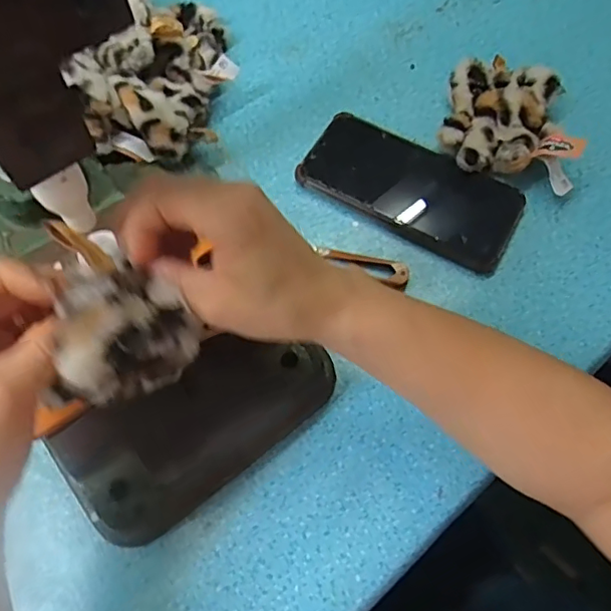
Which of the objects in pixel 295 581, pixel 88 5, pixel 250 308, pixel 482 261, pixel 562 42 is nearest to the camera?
pixel 88 5

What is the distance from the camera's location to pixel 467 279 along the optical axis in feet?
1.339

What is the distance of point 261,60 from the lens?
503 millimetres

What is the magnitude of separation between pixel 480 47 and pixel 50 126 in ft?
1.420

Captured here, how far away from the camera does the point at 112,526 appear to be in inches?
12.86

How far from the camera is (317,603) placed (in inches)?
12.95

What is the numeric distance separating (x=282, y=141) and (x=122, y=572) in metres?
0.325

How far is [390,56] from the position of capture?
50.5 cm

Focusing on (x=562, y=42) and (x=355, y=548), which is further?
(x=562, y=42)

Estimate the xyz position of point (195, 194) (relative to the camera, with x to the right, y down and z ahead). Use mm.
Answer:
(-48, -50, 256)

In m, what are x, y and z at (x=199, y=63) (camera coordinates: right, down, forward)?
(-0.088, -0.203, 0.476)

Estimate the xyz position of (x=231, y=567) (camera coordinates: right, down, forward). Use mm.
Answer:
(-42, 150, 338)

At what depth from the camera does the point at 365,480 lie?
1.168 feet

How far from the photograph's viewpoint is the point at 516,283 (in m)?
0.409

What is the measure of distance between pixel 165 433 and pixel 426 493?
0.526ft

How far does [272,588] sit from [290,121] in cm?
34.5

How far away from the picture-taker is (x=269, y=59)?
0.502 metres

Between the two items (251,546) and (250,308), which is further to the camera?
(251,546)

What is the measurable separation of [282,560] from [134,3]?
415mm

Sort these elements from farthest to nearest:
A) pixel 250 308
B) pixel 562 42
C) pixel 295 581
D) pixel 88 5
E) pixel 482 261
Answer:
1. pixel 562 42
2. pixel 482 261
3. pixel 295 581
4. pixel 250 308
5. pixel 88 5

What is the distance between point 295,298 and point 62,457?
0.165 metres

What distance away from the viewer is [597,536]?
0.300 metres
